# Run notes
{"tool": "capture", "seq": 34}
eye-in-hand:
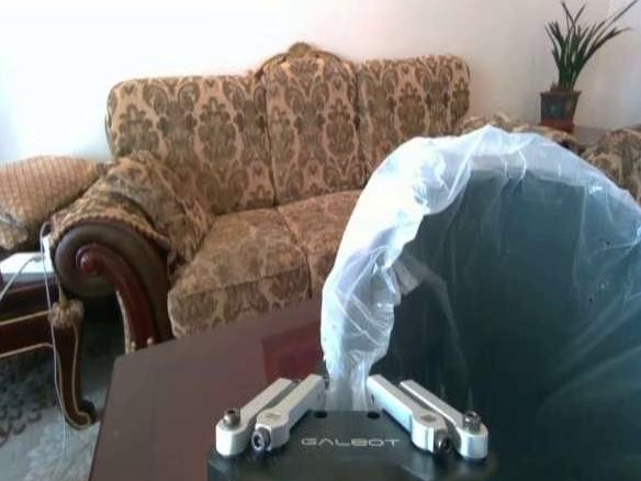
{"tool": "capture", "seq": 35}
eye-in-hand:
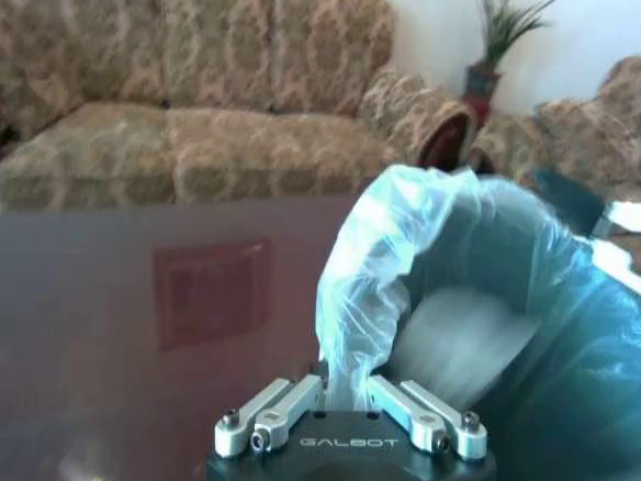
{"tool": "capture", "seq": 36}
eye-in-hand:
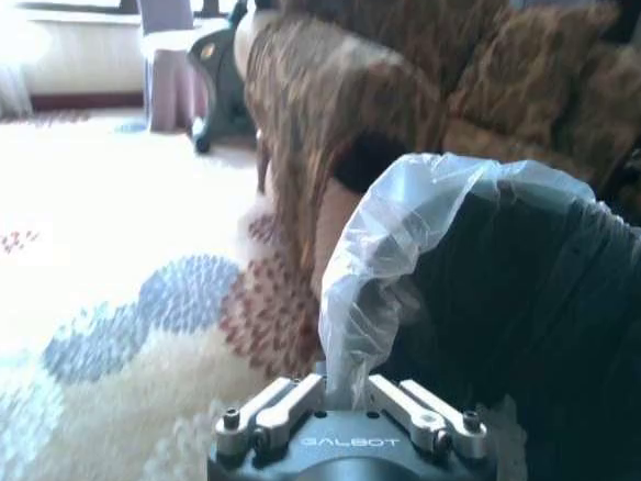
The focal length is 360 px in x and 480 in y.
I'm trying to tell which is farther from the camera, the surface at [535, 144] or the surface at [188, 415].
the surface at [535, 144]
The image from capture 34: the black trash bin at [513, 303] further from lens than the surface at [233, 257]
nope
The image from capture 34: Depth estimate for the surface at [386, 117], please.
approximately 6.6 feet
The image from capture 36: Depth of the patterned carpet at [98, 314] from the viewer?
approximately 3.6 feet
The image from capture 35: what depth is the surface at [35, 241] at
approximately 2.5 feet
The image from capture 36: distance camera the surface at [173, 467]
approximately 2.6 feet
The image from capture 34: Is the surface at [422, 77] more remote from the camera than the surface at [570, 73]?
nope
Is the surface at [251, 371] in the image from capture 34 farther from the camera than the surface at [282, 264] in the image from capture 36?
nope
